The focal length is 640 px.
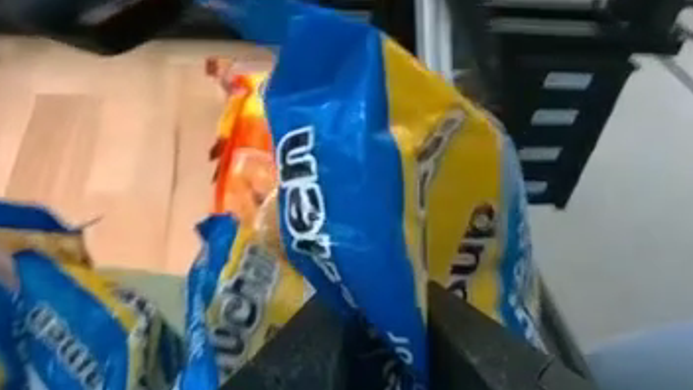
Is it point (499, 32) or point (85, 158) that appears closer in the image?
point (85, 158)

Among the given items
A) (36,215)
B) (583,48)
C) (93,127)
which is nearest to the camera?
(36,215)

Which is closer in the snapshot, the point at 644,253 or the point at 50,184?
the point at 50,184

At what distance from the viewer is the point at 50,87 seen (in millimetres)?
434

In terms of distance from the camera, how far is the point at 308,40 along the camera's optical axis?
0.312ft

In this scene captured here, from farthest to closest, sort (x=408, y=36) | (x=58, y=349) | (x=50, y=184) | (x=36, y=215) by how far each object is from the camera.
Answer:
(x=408, y=36), (x=50, y=184), (x=36, y=215), (x=58, y=349)

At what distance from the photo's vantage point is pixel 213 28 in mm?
509

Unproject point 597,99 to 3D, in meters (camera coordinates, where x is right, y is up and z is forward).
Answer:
(0.236, 0.090, 0.608)

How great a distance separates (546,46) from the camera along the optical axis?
571 millimetres

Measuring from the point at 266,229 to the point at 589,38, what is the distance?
1.500ft

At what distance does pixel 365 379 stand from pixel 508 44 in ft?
1.700

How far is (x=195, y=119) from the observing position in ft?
1.408

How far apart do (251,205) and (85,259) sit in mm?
112

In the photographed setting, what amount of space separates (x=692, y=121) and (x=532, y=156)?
5.920 feet

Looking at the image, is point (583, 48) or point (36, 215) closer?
point (36, 215)

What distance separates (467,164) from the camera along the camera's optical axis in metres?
0.110

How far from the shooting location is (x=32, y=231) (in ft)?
0.682

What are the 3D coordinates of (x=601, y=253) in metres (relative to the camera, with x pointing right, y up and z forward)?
(0.625, -0.143, 1.587)

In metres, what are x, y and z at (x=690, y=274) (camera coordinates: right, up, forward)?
(0.837, -0.195, 1.578)

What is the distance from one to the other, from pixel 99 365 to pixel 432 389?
0.117m

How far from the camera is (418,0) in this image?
493mm

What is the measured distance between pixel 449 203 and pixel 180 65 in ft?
1.335

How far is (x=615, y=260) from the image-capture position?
5.169ft
